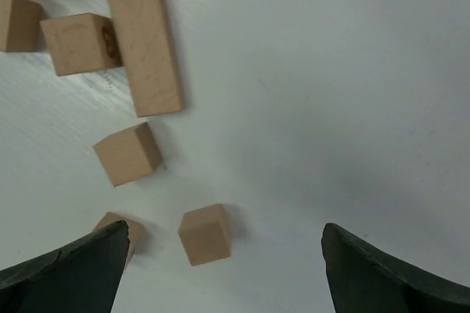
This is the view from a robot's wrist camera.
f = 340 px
If you crop this photo from the bottom edge upward, is the elongated block at x=138, y=9 the last of the two to be cut away, compared with the plain cube at x=128, y=154?
yes
Seen through the front of a slide of this image, which side holds the blank-faced block at x=80, y=40, left or right?
left
In standard image coordinates, where y grows downward, which of the plain cube at x=128, y=154 or the blank-faced block at x=80, y=40 has the smaller y value?
the blank-faced block
Suppose the picture is shown in a mirror. Does the elongated block at x=138, y=9 then appear on the left?
no
Does the plain cube at x=128, y=154 lie within pixel columns width / 2 to width?
no
